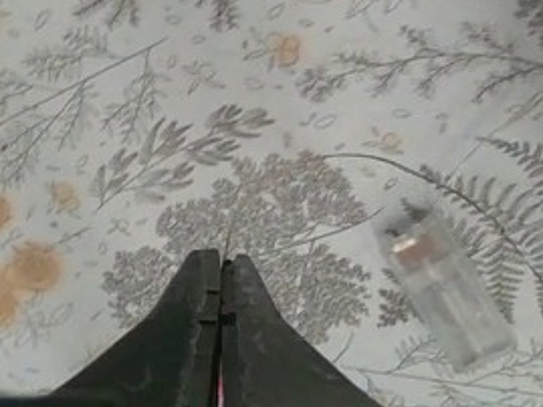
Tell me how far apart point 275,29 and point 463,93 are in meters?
0.092

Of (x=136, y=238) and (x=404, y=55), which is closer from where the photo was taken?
(x=404, y=55)

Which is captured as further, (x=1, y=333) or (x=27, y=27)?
(x=1, y=333)

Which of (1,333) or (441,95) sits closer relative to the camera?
(441,95)

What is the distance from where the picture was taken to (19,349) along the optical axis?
0.463 meters

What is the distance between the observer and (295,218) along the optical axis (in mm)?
400

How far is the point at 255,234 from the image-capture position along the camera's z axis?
0.408 m

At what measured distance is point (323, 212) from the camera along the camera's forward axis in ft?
1.302

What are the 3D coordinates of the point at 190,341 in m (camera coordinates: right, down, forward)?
(-0.010, 0.017, 0.095)

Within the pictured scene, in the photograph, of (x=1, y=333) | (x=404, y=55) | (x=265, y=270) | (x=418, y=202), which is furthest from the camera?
(x=1, y=333)

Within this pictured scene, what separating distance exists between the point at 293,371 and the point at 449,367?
1.135ft

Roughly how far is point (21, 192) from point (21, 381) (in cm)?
12.3

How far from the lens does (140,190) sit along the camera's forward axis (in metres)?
0.411

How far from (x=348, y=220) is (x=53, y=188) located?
0.519 ft

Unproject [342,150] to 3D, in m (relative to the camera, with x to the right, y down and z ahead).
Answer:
(0.034, -0.026, 0.383)

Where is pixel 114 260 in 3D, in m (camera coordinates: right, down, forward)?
(-0.086, 0.031, 0.429)

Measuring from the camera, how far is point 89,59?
390 millimetres

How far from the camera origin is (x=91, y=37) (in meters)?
0.386

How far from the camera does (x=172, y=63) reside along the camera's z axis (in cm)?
38.3

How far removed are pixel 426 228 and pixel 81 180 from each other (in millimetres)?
180

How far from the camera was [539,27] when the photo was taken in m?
0.347

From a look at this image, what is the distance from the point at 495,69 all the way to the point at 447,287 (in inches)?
4.22

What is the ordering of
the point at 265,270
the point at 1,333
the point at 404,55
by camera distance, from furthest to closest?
the point at 1,333, the point at 265,270, the point at 404,55
